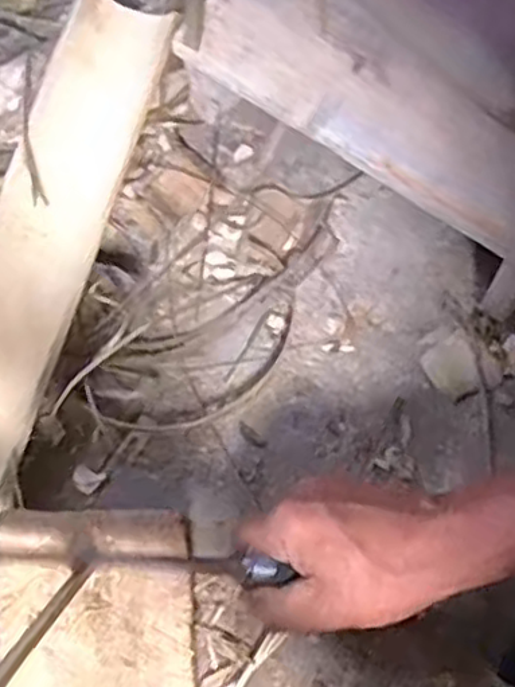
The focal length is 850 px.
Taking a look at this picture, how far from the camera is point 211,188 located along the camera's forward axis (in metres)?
0.60

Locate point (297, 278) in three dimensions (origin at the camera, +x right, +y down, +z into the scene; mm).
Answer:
(27, -44, 574)

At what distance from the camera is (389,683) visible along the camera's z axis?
0.52 m

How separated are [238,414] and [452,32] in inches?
10.54

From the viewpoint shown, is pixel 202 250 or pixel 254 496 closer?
pixel 254 496

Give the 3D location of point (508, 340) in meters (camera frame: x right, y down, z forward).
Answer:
(0.169, -0.002, 0.572)

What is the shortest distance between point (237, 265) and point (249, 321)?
0.04 metres

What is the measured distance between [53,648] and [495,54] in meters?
0.42

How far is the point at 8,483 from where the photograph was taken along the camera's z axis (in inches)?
20.49

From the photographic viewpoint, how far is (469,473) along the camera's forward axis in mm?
548

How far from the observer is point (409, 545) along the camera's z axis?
0.42 meters

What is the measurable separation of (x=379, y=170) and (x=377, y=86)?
57 mm

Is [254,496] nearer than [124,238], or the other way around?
[254,496]

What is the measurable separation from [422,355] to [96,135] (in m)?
0.26

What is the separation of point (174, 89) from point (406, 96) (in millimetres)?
184

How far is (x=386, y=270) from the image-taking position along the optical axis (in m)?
0.59

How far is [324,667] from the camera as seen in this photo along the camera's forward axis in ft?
1.69

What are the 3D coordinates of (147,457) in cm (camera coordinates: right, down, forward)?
(-7.1, 7.4, 54.7)

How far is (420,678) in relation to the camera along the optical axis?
0.52 m

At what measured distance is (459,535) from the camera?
0.41 m
